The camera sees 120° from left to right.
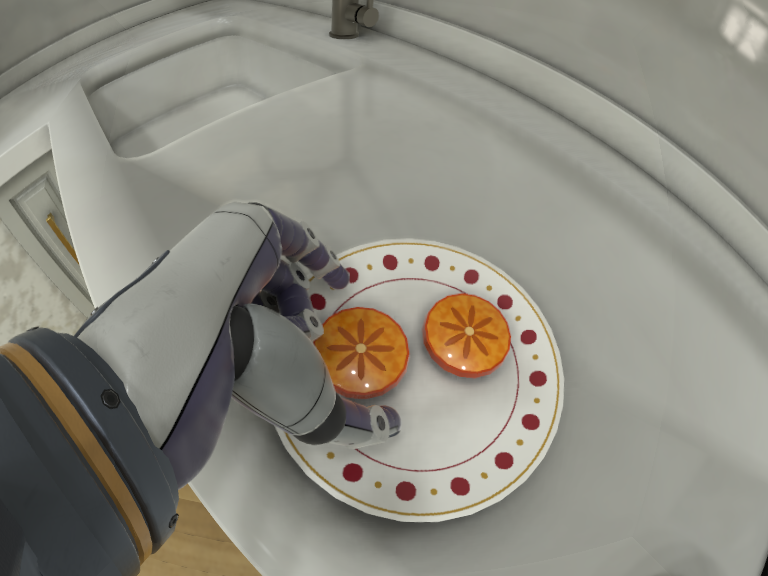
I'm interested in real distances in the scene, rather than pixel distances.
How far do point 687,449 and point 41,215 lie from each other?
0.959 m

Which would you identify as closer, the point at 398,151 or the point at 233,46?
the point at 398,151

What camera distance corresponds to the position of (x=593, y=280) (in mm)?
277

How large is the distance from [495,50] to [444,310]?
0.446m

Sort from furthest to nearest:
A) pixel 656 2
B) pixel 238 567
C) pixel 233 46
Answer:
pixel 238 567 → pixel 233 46 → pixel 656 2

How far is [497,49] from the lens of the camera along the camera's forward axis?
0.445 metres

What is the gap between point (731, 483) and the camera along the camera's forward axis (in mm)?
175

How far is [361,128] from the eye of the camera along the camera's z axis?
365mm

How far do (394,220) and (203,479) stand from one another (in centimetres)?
23.0

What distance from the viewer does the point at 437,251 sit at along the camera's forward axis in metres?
0.258

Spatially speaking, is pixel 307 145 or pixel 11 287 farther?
pixel 11 287

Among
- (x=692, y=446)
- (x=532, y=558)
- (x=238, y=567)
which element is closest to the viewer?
(x=532, y=558)

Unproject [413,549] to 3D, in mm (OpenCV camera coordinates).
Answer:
(16, 140, 162)

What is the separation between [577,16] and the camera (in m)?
0.340

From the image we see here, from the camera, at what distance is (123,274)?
0.239 metres

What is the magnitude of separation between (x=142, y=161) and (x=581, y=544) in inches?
19.69

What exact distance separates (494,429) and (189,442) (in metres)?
0.177

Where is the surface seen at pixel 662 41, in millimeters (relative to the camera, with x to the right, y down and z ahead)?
(336, -297, 281)

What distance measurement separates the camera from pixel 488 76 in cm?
48.8

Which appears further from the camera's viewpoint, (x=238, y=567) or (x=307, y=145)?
(x=238, y=567)

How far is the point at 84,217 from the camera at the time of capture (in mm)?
269

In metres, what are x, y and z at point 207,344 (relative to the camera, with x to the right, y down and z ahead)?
(-0.041, 0.013, 0.077)

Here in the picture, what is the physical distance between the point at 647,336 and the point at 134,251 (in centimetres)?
42.9
